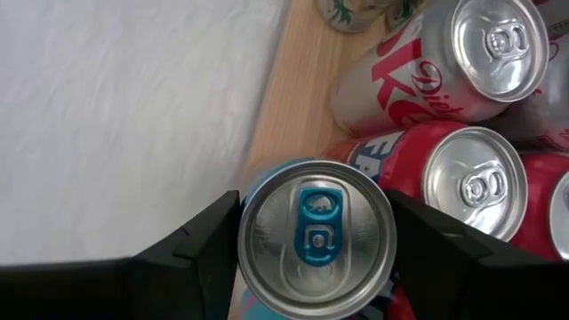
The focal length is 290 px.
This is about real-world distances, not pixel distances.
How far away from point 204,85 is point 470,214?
229mm

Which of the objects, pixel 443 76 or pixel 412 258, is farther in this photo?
pixel 443 76

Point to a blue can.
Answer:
(316, 240)

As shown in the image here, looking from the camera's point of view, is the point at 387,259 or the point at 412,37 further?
the point at 412,37

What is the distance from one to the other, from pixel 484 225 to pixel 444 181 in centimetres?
3.0

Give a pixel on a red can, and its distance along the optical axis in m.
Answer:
(462,179), 0.133 m

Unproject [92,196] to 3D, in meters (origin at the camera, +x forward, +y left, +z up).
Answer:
(0.240, 0.161, -0.030)

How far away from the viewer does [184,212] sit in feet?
0.846

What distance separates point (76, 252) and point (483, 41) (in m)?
0.313

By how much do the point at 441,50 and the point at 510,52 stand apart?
0.115ft

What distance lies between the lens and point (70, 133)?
9.38 inches

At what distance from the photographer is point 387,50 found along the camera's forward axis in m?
0.167

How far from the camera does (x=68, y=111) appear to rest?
9.39 inches

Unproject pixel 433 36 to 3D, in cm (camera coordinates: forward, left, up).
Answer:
(14.0, -7.3, 6.0)

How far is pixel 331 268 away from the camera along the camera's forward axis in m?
0.099

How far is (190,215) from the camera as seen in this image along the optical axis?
259mm

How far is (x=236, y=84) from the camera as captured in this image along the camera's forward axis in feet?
0.899

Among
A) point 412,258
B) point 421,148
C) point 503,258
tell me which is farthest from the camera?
point 421,148

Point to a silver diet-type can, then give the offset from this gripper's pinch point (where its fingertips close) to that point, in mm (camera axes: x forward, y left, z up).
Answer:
(462,61), offset (24, -73, 65)

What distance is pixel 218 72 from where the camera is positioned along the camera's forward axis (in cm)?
27.0
